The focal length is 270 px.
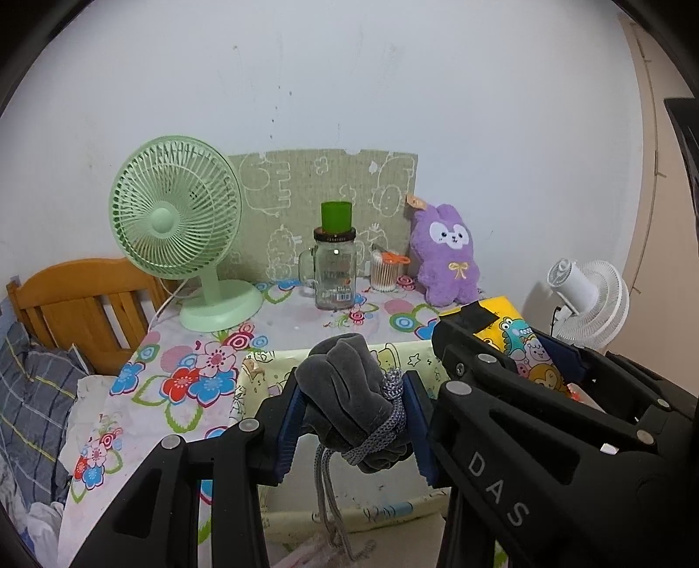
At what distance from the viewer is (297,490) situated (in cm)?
20.2

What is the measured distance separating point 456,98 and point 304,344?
0.595 m

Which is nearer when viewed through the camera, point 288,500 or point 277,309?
point 288,500

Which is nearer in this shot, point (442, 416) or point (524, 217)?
point (442, 416)

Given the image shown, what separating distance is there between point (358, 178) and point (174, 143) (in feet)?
1.194

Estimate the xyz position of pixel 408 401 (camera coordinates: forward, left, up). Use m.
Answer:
(0.093, -0.020, -0.035)

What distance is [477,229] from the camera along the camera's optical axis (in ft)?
1.960

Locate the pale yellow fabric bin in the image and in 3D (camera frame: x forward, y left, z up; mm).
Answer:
[258,375], at (230, 86, -64)

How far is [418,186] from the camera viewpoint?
53.0 centimetres

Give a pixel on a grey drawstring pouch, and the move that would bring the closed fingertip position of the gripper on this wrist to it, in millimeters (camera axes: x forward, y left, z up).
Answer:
[344, 393], offset (-37, 2, 3)

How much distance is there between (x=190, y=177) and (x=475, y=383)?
0.357 metres

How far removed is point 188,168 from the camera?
0.849ft

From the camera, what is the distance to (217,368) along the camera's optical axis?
344 millimetres

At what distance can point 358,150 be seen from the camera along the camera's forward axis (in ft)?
1.564

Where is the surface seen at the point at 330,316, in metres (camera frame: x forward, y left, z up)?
(0.469, 0.039, -0.020)

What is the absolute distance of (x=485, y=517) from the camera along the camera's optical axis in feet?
0.122

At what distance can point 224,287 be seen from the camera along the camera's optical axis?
504 mm

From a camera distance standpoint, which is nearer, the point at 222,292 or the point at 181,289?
the point at 222,292

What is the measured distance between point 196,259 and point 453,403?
0.379 meters
